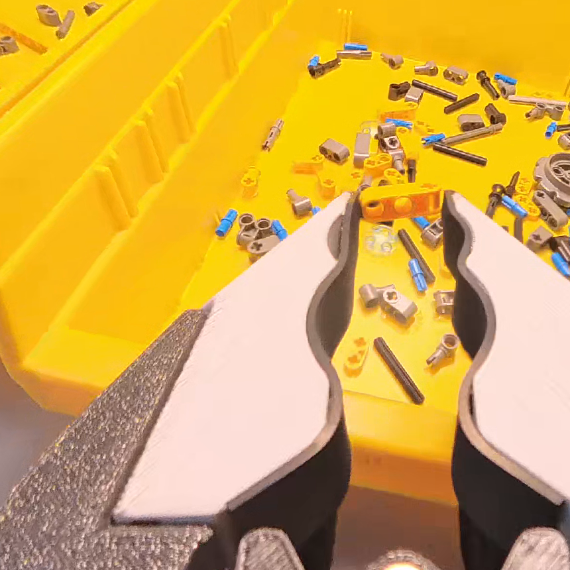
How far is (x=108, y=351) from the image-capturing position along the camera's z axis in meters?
0.163

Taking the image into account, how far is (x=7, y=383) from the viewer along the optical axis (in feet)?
0.720

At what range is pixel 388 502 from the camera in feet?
0.596

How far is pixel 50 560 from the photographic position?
68 mm

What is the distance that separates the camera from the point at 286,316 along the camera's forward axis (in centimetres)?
9.4

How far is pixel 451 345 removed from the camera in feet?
0.684

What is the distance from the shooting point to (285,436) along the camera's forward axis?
2.94 inches

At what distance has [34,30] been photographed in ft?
1.116
